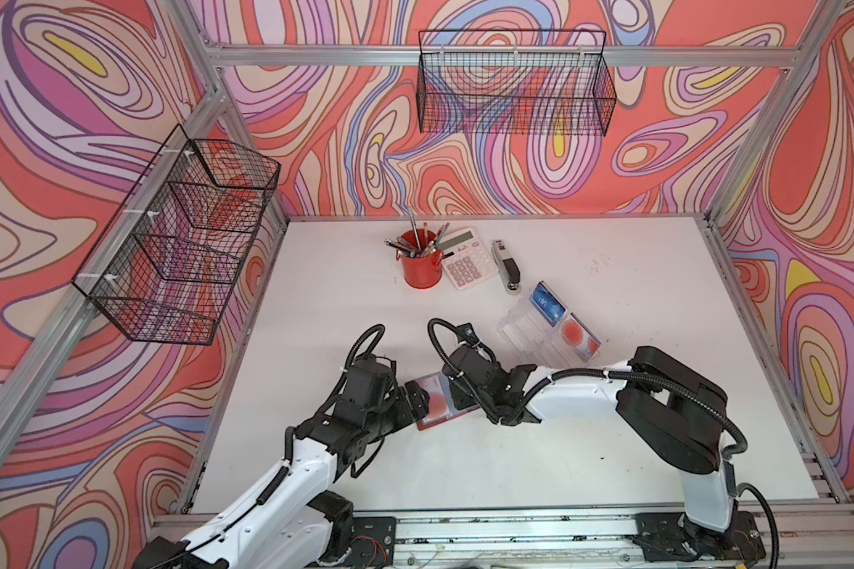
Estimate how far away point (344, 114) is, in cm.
104.9
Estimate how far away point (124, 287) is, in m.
0.67
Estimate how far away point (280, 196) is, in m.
1.22
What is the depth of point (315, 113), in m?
1.04
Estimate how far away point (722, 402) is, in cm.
52.7
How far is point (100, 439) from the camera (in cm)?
66.8
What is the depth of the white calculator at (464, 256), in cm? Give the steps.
Opposite edges: (451, 229), (478, 284)
True size ≈ 16.0 cm
Size in the image = √((478 - 451)² + (284 - 229)²) = 61 px
Focal length ≈ 450 px
Depth = focal length · true size / size in the image = 450 · 16.0 / 61 = 118.0 cm
